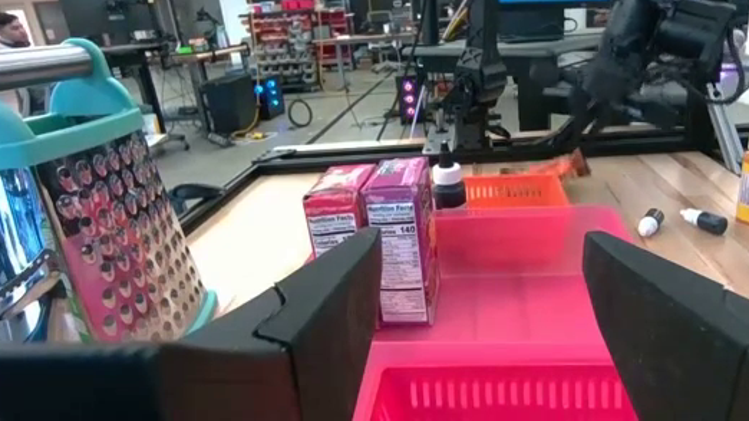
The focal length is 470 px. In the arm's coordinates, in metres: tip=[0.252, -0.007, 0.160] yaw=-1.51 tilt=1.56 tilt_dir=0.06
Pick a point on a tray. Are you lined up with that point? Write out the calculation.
Tray: at (553, 242)
Spot straight below the gripper: below the picture
Error right in the picture ≈ 0.085 m
Error up in the picture ≈ 0.305 m
Picture right, in the arm's axes = (cos(yaw), sin(yaw)) = (cos(-1.51), sin(-1.51)) = (0.061, -0.998)
Picture up, in the arm's axes = (-sin(yaw), cos(yaw)) = (0.998, 0.061)
Move = error right · picture right + error up · picture up = 0.085 · (0.061, -0.998) + 0.305 · (0.998, 0.061) = (0.310, -0.066) m
New position = tip + move = (0.252, -0.007) + (0.310, -0.066) = (0.562, -0.073) m
Length of the move = √(0.310² + (-0.066)²) = 0.317 m
Lined up (within 0.02 m)? 0.317 ≥ 0.02, so no
